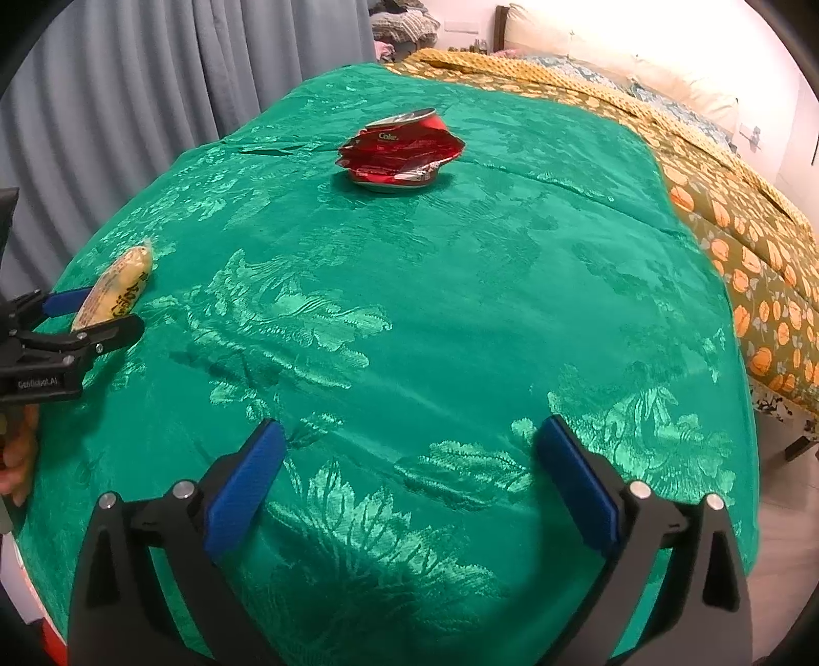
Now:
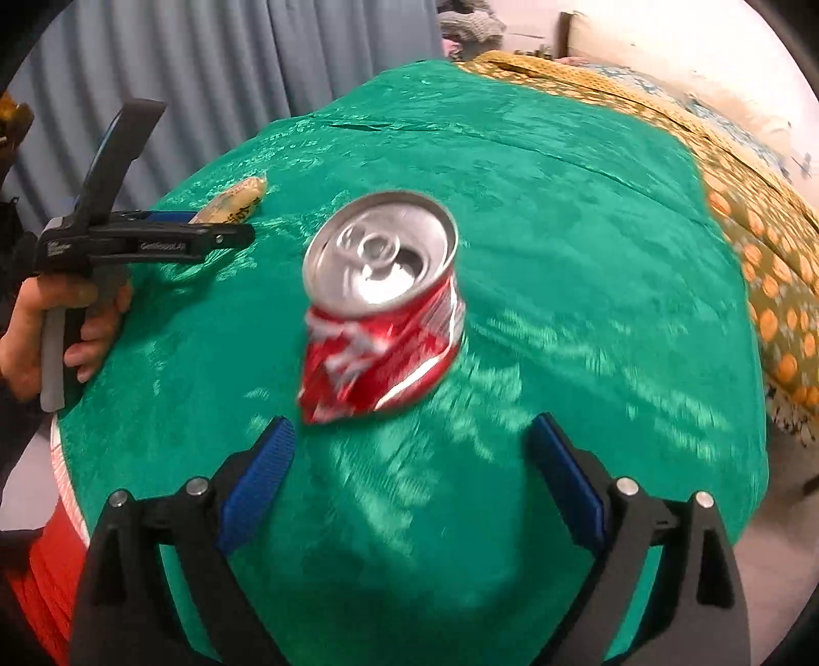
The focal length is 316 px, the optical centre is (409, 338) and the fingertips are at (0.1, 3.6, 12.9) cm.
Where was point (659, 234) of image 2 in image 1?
[632, 262]
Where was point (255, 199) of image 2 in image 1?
[141, 274]
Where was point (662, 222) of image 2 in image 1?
[632, 241]
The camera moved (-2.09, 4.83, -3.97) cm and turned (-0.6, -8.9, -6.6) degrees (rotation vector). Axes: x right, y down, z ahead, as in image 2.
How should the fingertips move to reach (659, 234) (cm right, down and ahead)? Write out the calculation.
Same point in image 1: (632, 262)
Lens distortion: too large to triangulate
Estimated depth ≈ 18.4 cm
Right of the camera ≈ 20.1 cm
Down from the camera ≈ -8.4 cm
Offset = (right, down, depth) − fingertips = (20.1, -8.4, 18.4) − (0.1, 3.6, 12.9) = (20.0, -12.0, 5.5) cm
Is that point where the fingertips would close? no
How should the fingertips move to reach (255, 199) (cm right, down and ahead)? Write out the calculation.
Same point in image 1: (141, 274)
Lens distortion: significant, but it mostly cancels in the depth
Without the rotation = (141, 274) rotated by (0.6, 8.9, 6.6) degrees = (223, 253)
Parallax in y = 253 − 199 = 54 px
Pixels from centre = 253 − 338 = -85 px
Depth = (focal length × move down − pixels from centre × move ahead) / parallax = (316 × 4.83 − (-85) × (-3.97)) / 54 = (1526.28 − 337.45) / 54 = 1188.83 / 54 = 22.0 cm
Right of the camera ≈ -12.8 cm
Down from the camera ≈ -11.5 cm
Offset = (right, down, depth) − fingertips = (-12.8, -11.5, 22.0) − (0.1, 3.6, 12.9) = (-12.9, -15.1, 9.1) cm
Is that point where the fingertips would close? no
